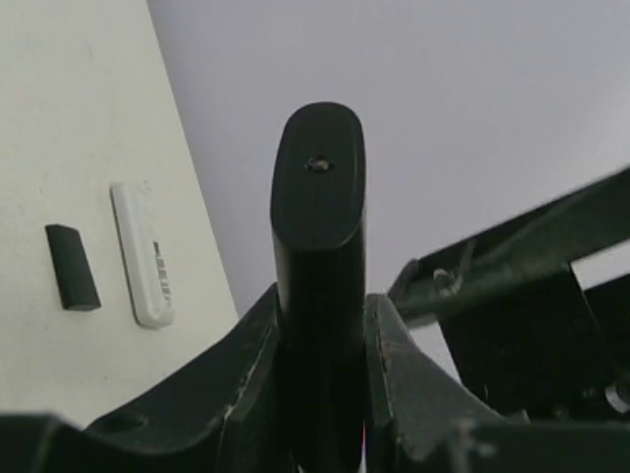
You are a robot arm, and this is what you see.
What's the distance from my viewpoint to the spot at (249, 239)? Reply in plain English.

Seen from the camera, the spot at (249, 239) lies at a depth of 0.884 m.

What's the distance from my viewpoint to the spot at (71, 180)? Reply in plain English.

Seen from the camera, the spot at (71, 180) lies at a depth of 0.521 m.

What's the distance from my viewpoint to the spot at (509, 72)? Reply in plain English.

Seen from the camera, the spot at (509, 72) lies at a depth of 0.843 m.

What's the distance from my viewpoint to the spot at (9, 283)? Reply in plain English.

Seen from the camera, the spot at (9, 283) lies at a depth of 0.404 m.

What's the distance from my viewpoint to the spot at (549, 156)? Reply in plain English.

Seen from the camera, the spot at (549, 156) lies at a depth of 0.834 m.

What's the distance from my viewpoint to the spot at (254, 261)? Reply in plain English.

Seen from the camera, the spot at (254, 261) lies at a depth of 0.882 m.

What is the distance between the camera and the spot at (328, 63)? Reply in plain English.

Measured from the camera, the spot at (328, 63) is 0.879 m away.

